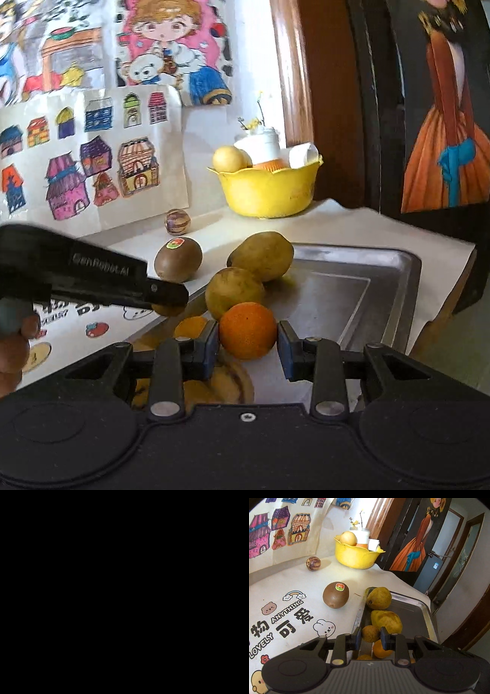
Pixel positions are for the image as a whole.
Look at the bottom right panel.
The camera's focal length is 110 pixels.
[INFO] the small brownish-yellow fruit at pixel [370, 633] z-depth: 12.9 cm
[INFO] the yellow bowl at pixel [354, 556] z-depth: 36.1 cm
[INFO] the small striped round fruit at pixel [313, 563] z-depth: 29.5 cm
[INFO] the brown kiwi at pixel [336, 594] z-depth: 20.7 cm
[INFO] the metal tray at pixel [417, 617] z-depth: 29.5 cm
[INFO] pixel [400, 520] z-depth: 55.5 cm
